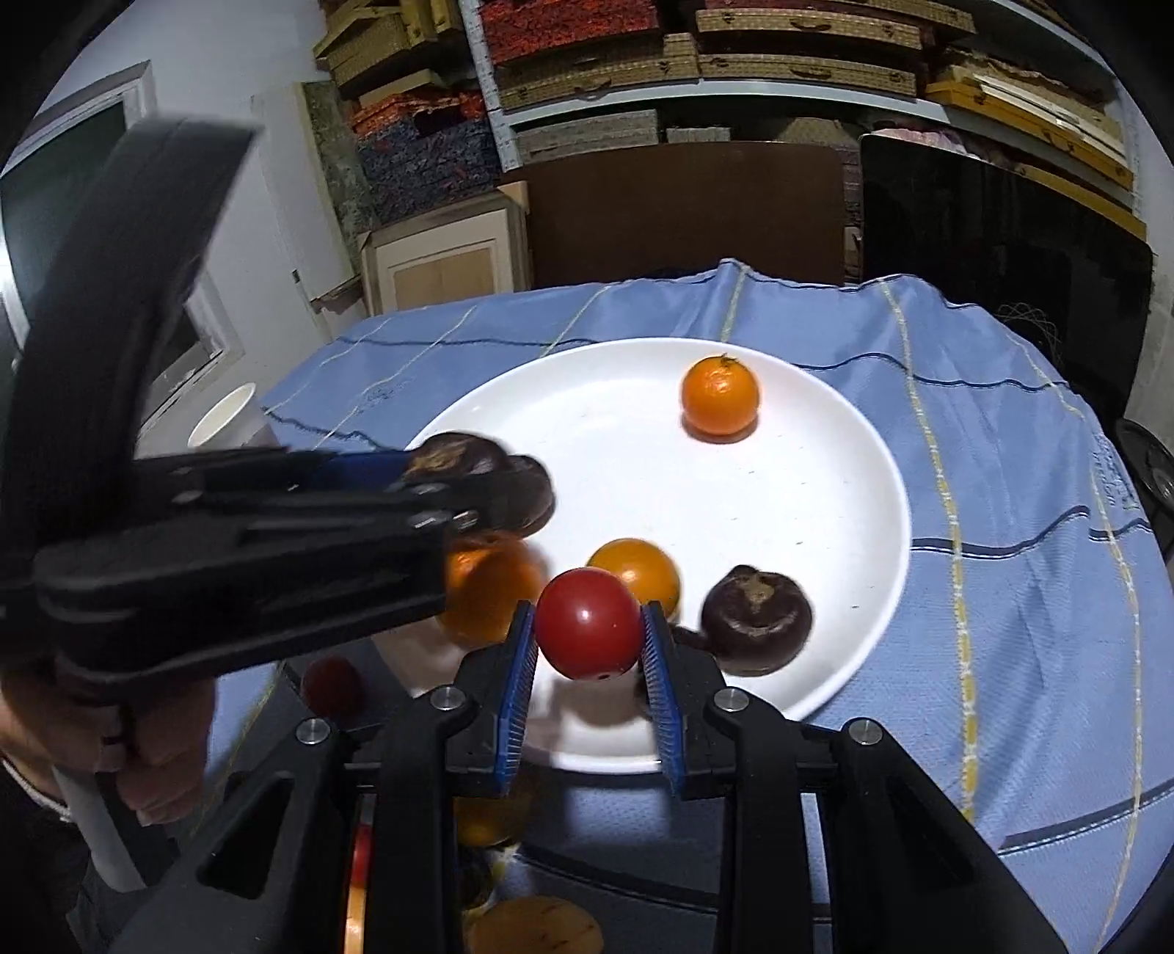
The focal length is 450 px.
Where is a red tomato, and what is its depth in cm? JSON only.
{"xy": [588, 630], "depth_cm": 10.2}
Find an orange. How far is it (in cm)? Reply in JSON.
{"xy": [719, 389], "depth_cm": 22.6}
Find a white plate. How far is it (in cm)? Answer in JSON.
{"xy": [808, 501], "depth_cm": 20.2}
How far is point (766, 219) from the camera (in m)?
0.873
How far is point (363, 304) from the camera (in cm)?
136.6
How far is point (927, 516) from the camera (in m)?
0.185
